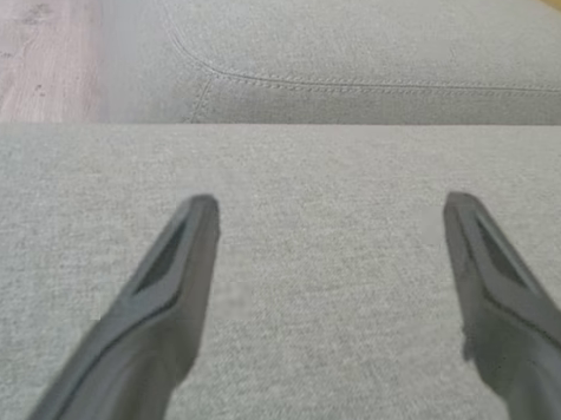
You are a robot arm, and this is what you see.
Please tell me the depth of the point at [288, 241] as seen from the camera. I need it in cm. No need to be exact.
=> Around 21 centimeters.
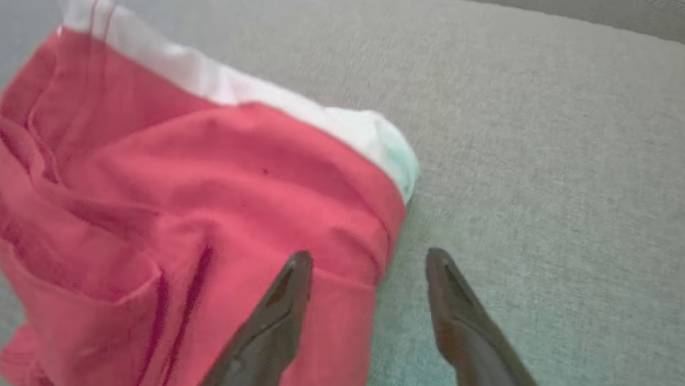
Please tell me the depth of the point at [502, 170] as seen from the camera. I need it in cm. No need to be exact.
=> Around 17 centimeters.
